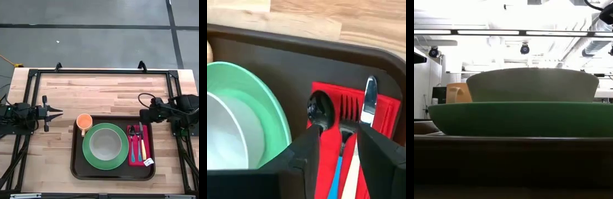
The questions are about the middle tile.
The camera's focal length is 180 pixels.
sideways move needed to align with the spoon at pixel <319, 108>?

1.1 cm to the left.

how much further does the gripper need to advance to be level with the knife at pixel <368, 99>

Around 11.2 cm.

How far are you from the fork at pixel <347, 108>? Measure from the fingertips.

Around 13.1 cm.

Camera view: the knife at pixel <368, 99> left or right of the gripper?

Right.

